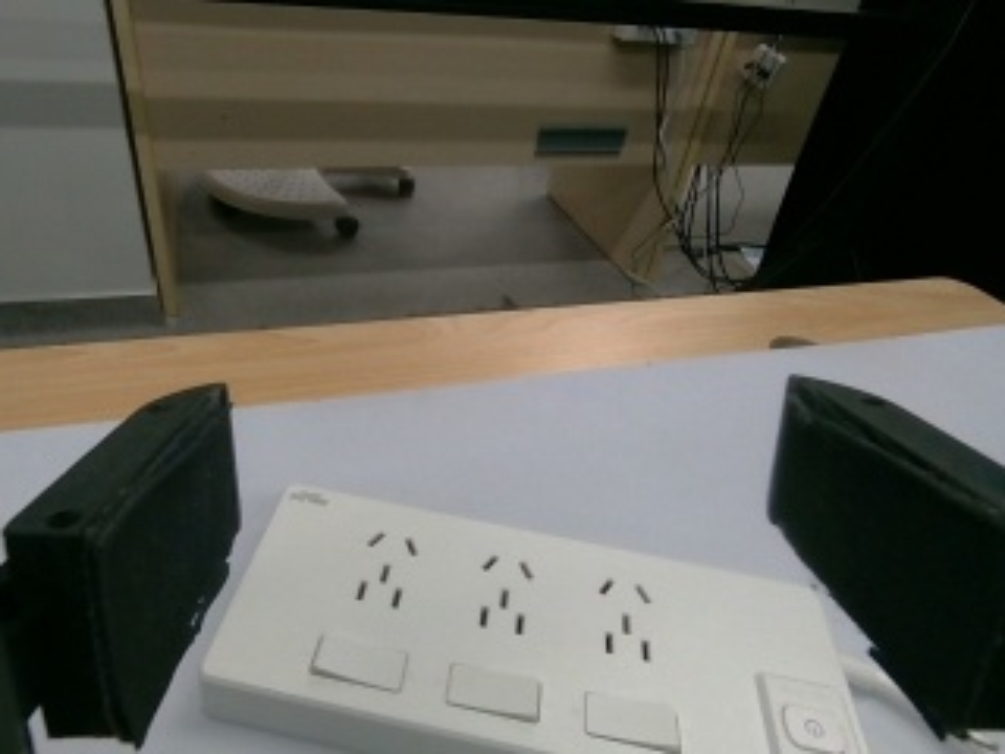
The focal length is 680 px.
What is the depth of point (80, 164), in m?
1.189
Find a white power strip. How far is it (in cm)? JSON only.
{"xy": [522, 639], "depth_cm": 23.3}
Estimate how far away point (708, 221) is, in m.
1.734
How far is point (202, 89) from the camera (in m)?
1.218
